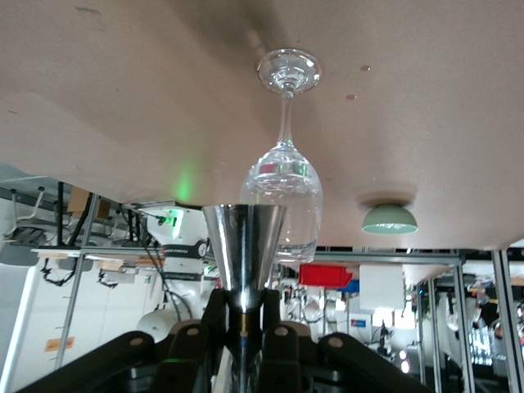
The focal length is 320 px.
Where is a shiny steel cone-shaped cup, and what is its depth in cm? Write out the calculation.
Position in the image: (244, 231)
Endpoints: (244, 205), (244, 313)
Size in the image = 313 - 205 = 108 px
True size ≈ 4.9 cm
Depth = focal length × true size / size in the image = 320 × 4.9 / 108 = 14.5 cm
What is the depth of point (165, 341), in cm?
11.9
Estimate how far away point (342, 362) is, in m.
0.101
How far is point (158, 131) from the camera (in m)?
0.485
